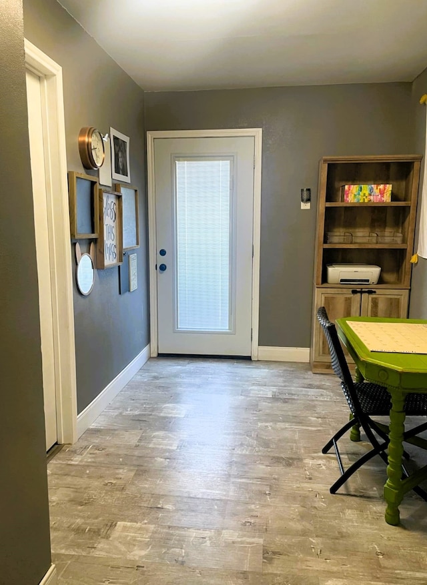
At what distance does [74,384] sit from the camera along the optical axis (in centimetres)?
261

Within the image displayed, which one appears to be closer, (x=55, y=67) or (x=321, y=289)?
(x=55, y=67)

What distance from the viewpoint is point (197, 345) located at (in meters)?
4.23

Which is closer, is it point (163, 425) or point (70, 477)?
point (70, 477)

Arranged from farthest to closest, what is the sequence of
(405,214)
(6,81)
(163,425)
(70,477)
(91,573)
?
(405,214) → (163,425) → (70,477) → (91,573) → (6,81)

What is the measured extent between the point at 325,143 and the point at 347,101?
381mm

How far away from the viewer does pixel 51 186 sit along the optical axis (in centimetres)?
237

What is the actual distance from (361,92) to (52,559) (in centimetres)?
394

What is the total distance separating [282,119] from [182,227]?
51.9 inches

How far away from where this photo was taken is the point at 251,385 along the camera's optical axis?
352cm

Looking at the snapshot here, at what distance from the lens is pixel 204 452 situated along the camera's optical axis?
2484mm

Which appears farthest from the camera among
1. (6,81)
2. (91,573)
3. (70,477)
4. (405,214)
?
(405,214)

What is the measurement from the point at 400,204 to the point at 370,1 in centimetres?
162

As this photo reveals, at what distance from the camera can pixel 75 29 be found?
253 centimetres

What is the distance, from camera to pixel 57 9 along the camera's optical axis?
2316mm

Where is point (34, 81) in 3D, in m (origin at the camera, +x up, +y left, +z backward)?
(1.11, 0.95, -2.25)

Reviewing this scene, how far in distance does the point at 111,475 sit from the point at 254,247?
7.89ft

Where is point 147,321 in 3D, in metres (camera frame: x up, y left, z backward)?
(-0.28, 0.65, -4.15)

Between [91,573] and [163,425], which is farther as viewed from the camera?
[163,425]

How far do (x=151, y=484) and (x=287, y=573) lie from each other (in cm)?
82

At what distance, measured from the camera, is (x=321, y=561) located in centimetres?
169

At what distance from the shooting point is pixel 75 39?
99.7 inches

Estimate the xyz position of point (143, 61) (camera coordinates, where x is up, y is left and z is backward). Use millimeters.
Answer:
(1727, 525, -3184)
